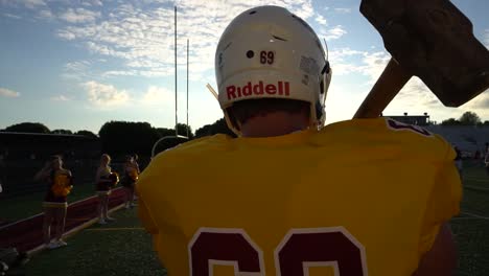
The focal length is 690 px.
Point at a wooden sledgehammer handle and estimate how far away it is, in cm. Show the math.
Pixel: (383, 91)
Edge pixels: (363, 117), (401, 67)
Span in the image = √((401 - 363)² + (117 - 67)²) = 63 px
Physical span ≈ 14.1 cm
Depth = focal length × physical span / span in the image = 690 × 14.1 / 63 = 154.4 cm
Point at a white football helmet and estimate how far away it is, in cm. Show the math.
Pixel: (272, 62)
Edge pixels: (218, 44), (330, 81)
Span in the image = √((330 - 218)² + (81 - 44)²) = 118 px
Physical span ≈ 23.9 cm
Depth = focal length × physical span / span in the image = 690 × 23.9 / 118 = 139.8 cm
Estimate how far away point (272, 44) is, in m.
1.381
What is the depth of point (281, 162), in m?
1.219
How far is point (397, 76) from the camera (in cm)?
151.0
